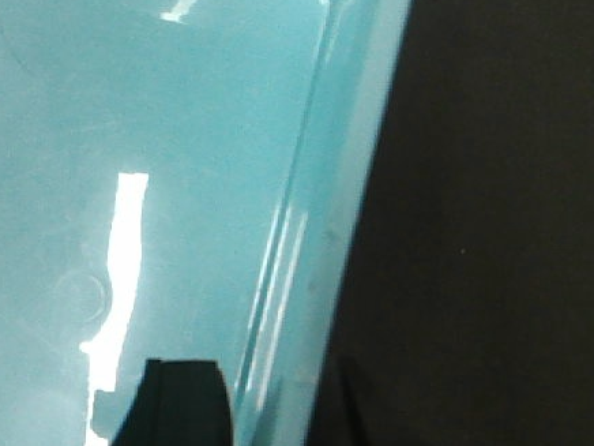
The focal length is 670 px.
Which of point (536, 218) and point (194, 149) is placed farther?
point (536, 218)

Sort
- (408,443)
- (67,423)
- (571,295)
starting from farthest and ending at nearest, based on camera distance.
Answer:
1. (571,295)
2. (67,423)
3. (408,443)

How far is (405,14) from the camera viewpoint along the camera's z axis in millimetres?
226

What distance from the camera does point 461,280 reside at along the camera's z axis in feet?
0.97

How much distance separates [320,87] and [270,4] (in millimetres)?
30

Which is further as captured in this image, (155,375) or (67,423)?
(67,423)

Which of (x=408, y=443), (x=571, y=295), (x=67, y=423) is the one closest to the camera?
(x=408, y=443)

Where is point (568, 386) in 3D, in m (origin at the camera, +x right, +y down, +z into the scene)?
(0.121, 0.074, 0.316)

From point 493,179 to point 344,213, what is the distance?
0.608ft

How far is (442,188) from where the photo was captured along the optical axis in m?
0.28

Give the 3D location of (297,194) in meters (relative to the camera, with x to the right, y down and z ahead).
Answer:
(0.000, -0.008, 0.189)

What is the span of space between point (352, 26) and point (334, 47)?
15 mm

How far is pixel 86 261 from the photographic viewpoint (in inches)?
7.13

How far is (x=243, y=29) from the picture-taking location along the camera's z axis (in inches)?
7.74

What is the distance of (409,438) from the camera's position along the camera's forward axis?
86 mm

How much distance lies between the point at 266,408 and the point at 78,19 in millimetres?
132

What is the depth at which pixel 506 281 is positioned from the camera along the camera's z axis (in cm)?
31.5

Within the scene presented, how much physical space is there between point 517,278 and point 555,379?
48 millimetres

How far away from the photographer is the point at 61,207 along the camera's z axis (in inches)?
7.19

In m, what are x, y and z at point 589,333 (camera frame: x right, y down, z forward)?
(0.133, 0.051, 0.323)

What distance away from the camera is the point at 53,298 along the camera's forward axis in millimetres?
180

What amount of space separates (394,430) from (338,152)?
7.2 cm

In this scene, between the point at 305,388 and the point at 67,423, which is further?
the point at 67,423
